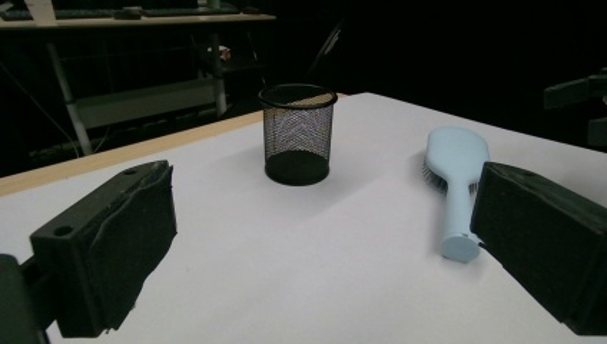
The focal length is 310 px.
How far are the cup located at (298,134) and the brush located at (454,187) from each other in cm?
17.2
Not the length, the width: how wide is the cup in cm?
7.7
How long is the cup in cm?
12.7
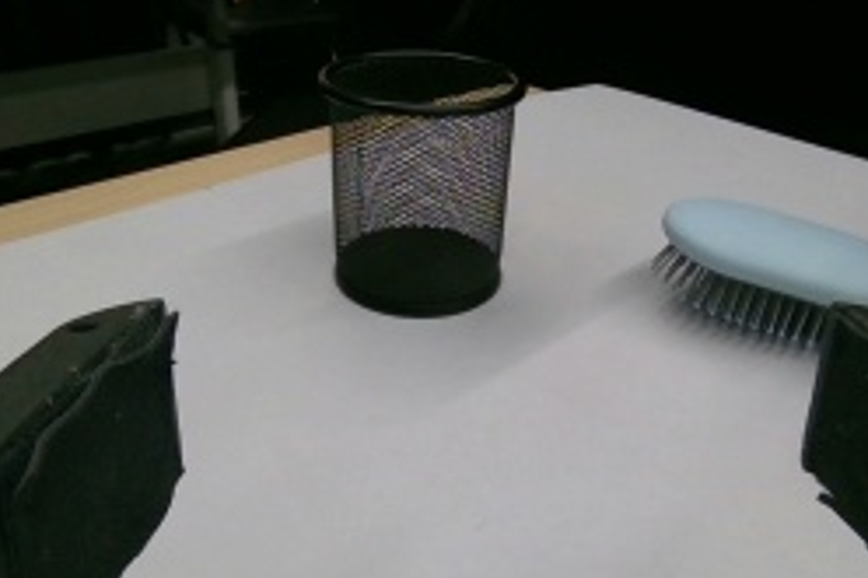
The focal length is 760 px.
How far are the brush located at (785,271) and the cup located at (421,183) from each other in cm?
16.2
